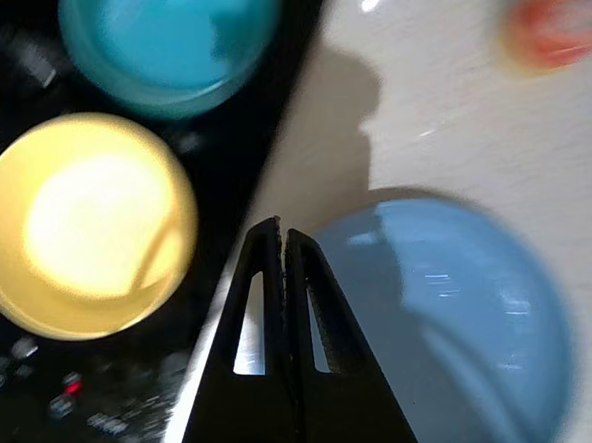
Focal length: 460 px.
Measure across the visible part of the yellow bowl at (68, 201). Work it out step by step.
True size ≈ 12.6 cm
Opposite edges: (32, 128), (130, 325)
Apparent size = √((130 - 32)² + (325 - 128)²) = 220 px
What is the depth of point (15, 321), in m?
0.30
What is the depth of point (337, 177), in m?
0.31
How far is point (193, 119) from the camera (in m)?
0.31
